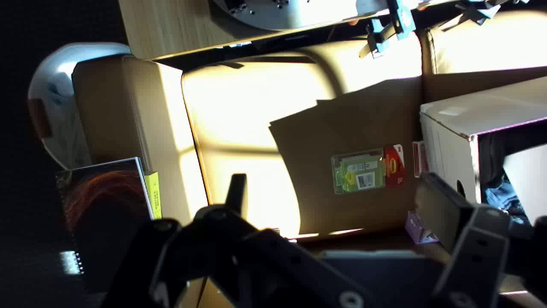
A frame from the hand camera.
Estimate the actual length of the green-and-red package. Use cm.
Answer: 17.2
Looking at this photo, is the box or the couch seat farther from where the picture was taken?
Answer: couch seat
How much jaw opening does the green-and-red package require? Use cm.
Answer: 9.4
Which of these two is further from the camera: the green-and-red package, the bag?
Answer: green-and-red package
